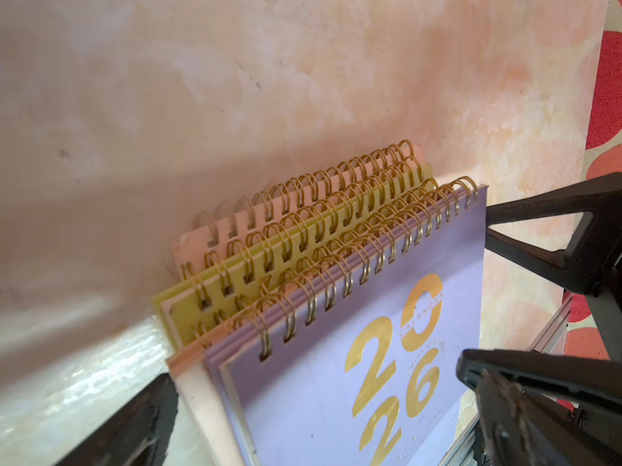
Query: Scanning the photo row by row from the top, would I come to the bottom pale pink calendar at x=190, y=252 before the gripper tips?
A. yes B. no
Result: A
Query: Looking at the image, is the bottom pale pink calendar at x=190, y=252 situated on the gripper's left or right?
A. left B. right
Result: A
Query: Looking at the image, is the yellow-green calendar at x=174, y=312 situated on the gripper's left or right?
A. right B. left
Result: B
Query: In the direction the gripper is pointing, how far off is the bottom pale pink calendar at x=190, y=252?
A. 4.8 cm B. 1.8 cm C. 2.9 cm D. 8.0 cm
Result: C
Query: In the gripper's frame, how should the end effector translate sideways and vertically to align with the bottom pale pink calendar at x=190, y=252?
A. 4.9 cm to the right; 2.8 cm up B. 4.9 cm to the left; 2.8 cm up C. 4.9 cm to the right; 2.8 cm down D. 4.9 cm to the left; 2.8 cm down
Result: B
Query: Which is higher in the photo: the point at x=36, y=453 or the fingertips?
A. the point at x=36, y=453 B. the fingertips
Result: B
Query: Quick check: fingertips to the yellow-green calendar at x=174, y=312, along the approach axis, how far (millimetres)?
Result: 9 mm
